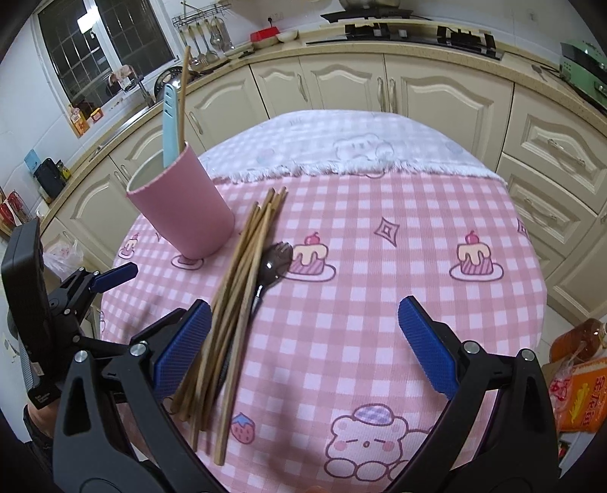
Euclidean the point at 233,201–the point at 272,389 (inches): 9.0
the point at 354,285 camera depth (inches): 7.3
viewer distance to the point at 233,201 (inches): 11.6
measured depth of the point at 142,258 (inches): 10.9
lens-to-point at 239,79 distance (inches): 40.6
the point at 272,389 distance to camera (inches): 5.7
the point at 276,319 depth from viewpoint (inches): 7.2
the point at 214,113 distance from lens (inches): 41.1
